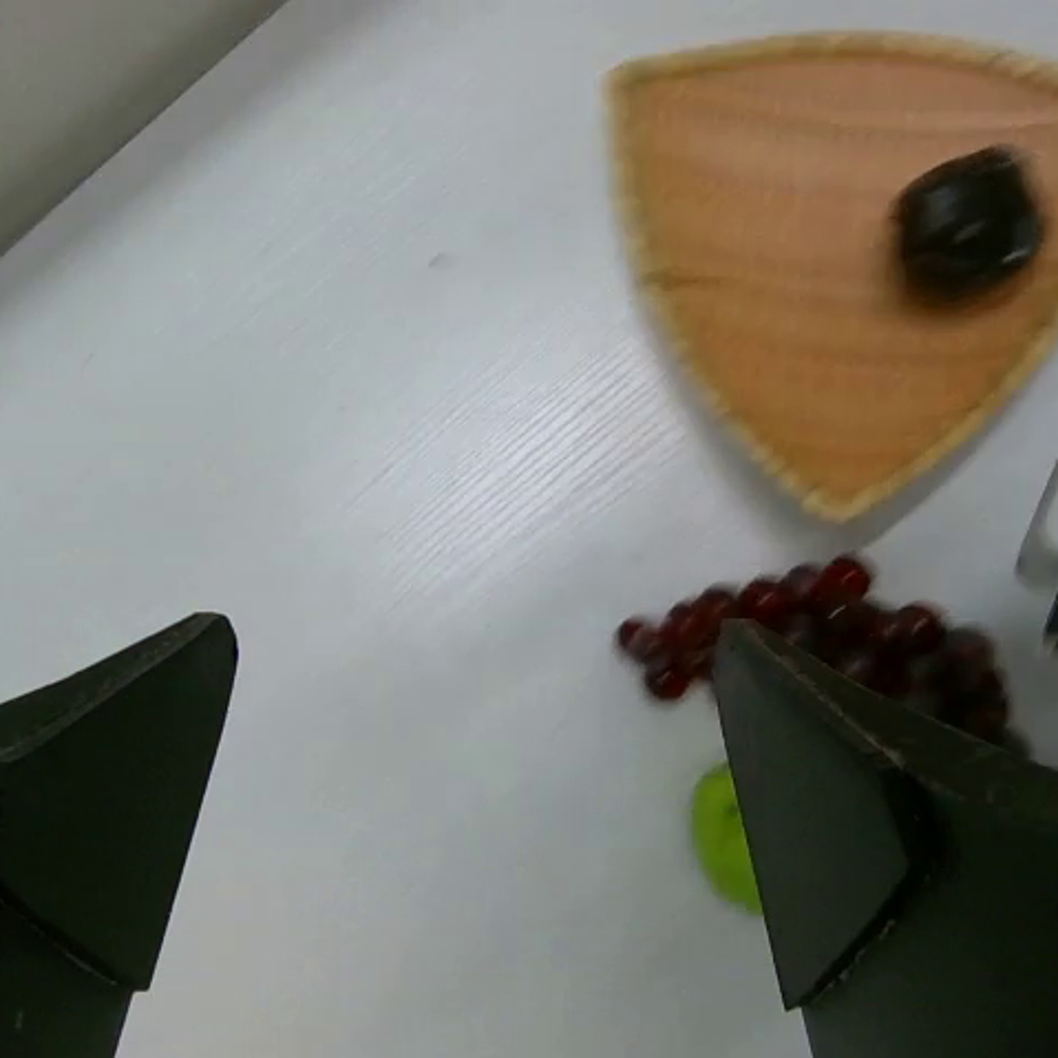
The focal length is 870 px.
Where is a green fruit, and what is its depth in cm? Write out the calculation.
Position in the image: (721, 840)
Endpoints: (705, 776), (733, 899)
Span in pixels = √((733 - 705)² + (899 - 776)²) = 126 px
True span ≈ 4.8 cm
Depth = focal length × true span / span in pixels = 870 × 4.8 / 126 = 33.1 cm
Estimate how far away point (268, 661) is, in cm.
43.1
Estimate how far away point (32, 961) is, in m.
0.090
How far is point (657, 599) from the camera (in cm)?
40.4
